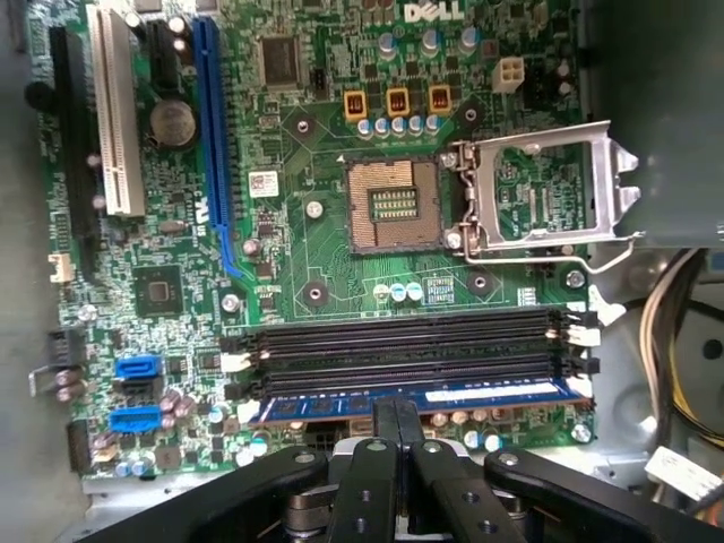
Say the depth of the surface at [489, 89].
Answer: 19.9cm
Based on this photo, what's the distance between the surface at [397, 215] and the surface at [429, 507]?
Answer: 13.1cm
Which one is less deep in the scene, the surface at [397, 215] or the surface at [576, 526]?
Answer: The surface at [576, 526]
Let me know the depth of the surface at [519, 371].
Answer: 20.1cm
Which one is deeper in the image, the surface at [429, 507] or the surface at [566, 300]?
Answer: The surface at [566, 300]
